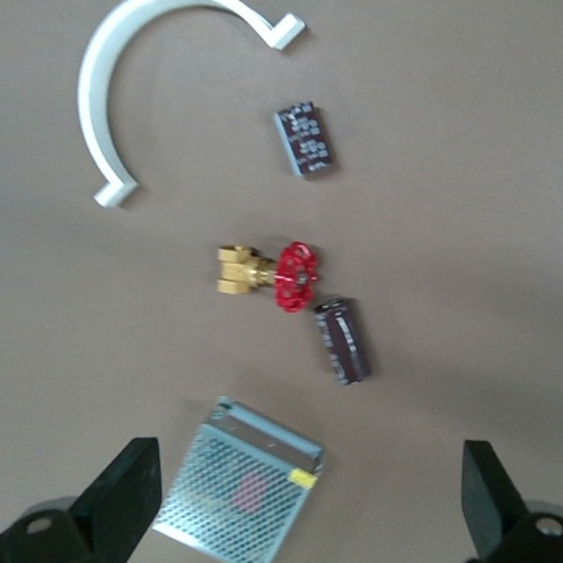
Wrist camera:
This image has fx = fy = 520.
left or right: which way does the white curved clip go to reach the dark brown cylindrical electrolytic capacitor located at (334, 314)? right
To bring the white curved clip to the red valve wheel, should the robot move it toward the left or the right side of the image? right
